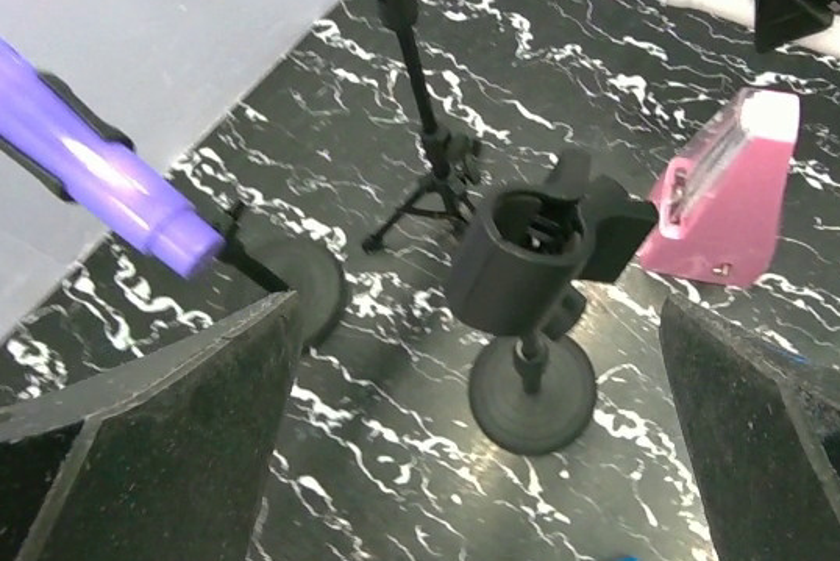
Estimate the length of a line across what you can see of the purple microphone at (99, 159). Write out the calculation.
Real span ≈ 3.7 cm
Edge pixels: (66, 199), (119, 135)
Apparent span = √((119 - 66)² + (199 - 135)²) = 83 px
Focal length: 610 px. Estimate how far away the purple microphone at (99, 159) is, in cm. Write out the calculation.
Distance from the camera = focal length × real span / apparent span = 610 × 3.7 / 83 = 27.2 cm
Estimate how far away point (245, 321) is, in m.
0.120
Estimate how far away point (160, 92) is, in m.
0.600
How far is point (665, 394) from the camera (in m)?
0.520
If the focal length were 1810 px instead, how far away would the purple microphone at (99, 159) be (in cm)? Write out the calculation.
Distance from the camera = focal length × real span / apparent span = 1810 × 3.7 / 83 = 80.7 cm
